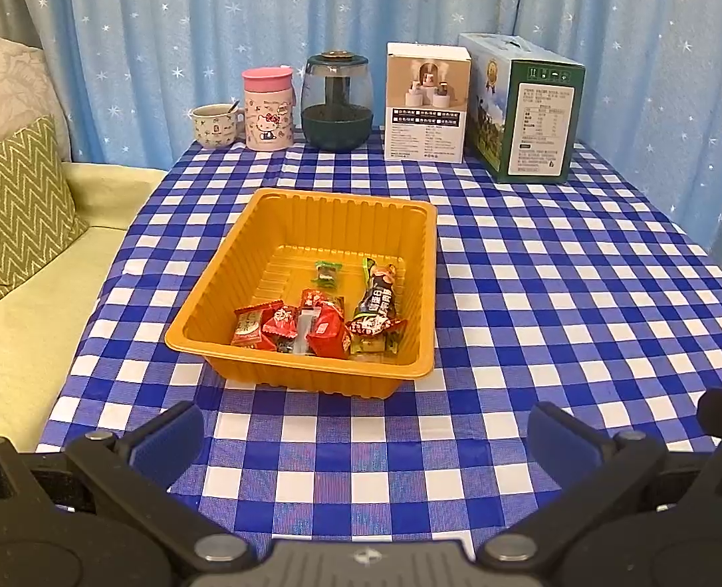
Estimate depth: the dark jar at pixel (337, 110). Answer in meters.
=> 0.817 meters
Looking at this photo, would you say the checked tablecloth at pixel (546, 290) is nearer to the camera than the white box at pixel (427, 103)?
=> yes
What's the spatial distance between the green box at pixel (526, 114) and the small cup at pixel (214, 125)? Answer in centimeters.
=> 53.2 centimeters
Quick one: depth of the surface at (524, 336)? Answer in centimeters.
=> 49.1 centimeters
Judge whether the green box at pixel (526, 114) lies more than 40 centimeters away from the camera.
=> yes
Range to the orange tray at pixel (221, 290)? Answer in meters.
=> 0.461 meters
